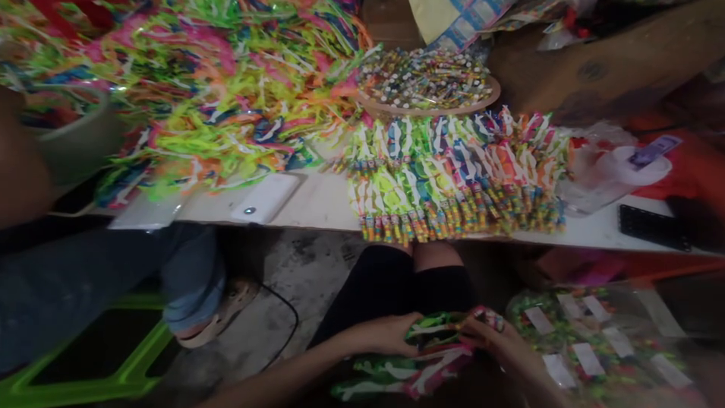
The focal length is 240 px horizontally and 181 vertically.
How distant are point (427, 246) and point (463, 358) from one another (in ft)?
0.809

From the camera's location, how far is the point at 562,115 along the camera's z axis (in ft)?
1.678

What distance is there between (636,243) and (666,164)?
21.2 cm

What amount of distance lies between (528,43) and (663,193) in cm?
55.5

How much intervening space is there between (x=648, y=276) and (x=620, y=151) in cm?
66.5

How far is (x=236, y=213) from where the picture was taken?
50.4 centimetres

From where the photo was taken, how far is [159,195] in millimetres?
574

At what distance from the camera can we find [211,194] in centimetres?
58.0

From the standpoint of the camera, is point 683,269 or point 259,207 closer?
point 259,207

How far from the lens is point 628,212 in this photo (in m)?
0.398

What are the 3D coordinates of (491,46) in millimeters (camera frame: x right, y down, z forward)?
(368, -601, 607)

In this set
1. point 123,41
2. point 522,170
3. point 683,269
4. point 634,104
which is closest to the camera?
point 522,170

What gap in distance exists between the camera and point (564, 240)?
15.61 inches

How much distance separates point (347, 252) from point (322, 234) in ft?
0.478

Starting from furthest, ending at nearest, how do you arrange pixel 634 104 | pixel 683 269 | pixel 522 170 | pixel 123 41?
pixel 123 41, pixel 683 269, pixel 634 104, pixel 522 170

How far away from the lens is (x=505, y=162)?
411mm

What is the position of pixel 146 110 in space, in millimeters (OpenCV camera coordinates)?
(-620, -369, 819)

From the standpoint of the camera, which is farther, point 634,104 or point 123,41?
point 123,41

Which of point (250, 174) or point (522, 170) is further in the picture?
point (250, 174)

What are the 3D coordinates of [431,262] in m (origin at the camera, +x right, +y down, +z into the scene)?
(0.148, 0.164, 0.493)

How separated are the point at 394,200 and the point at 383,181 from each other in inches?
2.66

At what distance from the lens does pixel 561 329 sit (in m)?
0.597

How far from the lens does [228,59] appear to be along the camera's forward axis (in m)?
0.615
